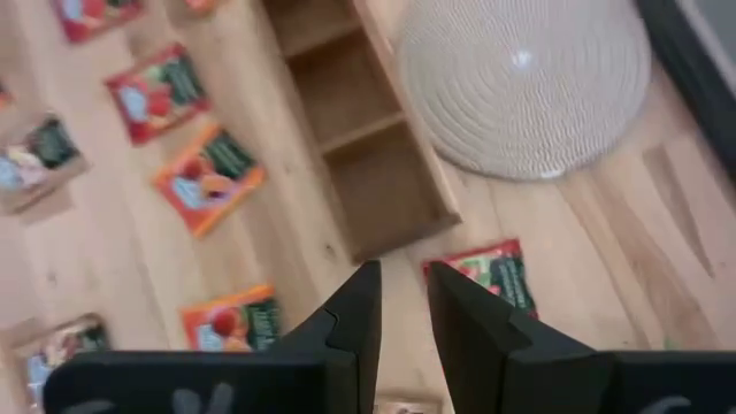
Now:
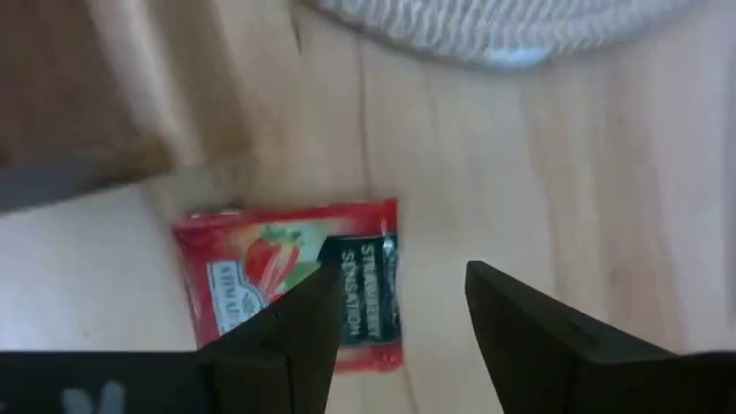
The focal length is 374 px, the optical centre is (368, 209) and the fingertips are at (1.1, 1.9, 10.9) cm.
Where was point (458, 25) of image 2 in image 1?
[526, 167]
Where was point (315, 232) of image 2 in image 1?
[485, 259]
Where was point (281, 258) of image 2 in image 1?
[473, 272]
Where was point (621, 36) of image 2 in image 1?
[592, 159]
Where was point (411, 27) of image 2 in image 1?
[508, 170]
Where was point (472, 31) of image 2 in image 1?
[531, 168]
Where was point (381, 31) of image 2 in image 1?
[496, 174]
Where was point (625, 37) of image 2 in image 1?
[593, 159]
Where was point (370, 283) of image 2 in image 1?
[515, 279]
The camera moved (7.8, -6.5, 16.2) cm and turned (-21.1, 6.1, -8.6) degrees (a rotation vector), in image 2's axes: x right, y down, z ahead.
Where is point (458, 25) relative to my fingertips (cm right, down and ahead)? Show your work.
Same point in image 1: (526, 167)
Lens distortion: too large to triangulate
Depth by eye ~ 11.0 cm
Right of the camera = (x - centre x) * depth / focal length = (458 - 368) * 11.0 / 374 = 2.6 cm
Down from the camera = (y - centre y) * depth / focal length = (25 - 209) * 11.0 / 374 = -5.4 cm
Offset = (right, down, depth) - fingertips = (2.6, -5.4, 11.0) - (1.1, 1.9, 10.9) = (1.5, -7.3, 0.1) cm
Between the fingers? no
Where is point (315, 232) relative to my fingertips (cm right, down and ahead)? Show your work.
Same point in image 1: (485, 259)
Lens distortion: small
Without the rotation = (485, 259) rotated by (21.1, -6.1, 8.6) degrees = (445, 134)
Disparity in x = 445 - 315 = 130 px
Pixels from centre = 445 - 368 = 77 px
Depth = (focal length * move right - pixels from centre * move ahead) / disparity = (374 * 7.8 - 77 * 16.2) / 130 = (2917.2 - 1247.4) / 130 = 1669.8 / 130 = 12.8 cm
Right of the camera = (x - centre x) * depth / focal length = (315 - 368) * 12.8 / 374 = -1.8 cm
Down from the camera = (y - centre y) * depth / focal length = (232 - 209) * 12.8 / 374 = 0.8 cm
Offset = (right, down, depth) - fingertips = (-1.8, 0.8, 12.8) - (1.1, 1.9, 10.9) = (-2.9, -1.1, 1.9) cm
Between the fingers? no
